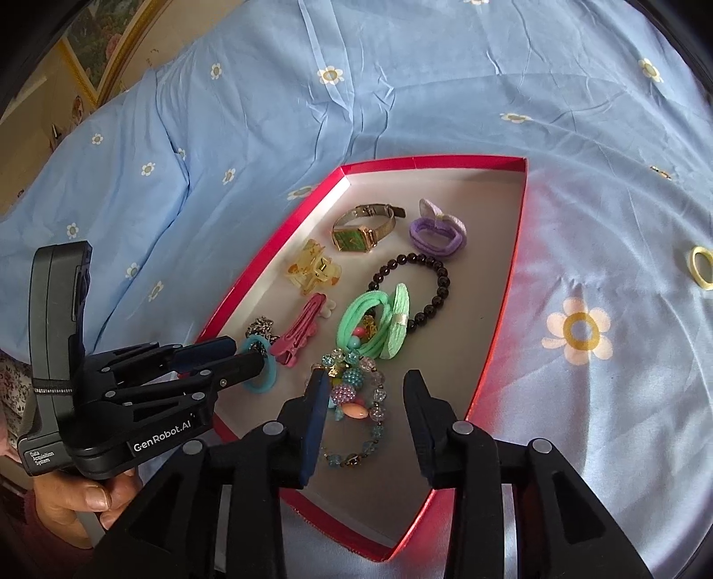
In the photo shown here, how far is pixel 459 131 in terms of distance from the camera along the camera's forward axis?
275 millimetres

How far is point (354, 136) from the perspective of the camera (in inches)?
15.57

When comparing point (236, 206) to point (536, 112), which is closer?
point (536, 112)

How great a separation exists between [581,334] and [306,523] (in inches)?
7.14

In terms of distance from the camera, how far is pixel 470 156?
0.210 meters

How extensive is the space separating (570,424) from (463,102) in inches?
16.76

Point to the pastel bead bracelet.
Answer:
[357, 392]

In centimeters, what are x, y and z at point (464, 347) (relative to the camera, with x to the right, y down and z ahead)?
(5.6, 2.3, 14.3)

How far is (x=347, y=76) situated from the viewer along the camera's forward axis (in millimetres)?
360

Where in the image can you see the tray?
(503, 283)

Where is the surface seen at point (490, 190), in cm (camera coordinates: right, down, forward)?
(11.3, -10.1, 20.7)

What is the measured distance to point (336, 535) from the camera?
0.276ft

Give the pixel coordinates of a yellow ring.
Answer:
[702, 267]

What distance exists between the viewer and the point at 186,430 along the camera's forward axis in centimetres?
9.6

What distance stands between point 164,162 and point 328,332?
0.821 meters

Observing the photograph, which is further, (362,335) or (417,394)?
(362,335)

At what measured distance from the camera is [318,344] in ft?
0.609

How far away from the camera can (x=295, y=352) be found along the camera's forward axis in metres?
0.181

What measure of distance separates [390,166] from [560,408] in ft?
0.876

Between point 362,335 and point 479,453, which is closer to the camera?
point 479,453
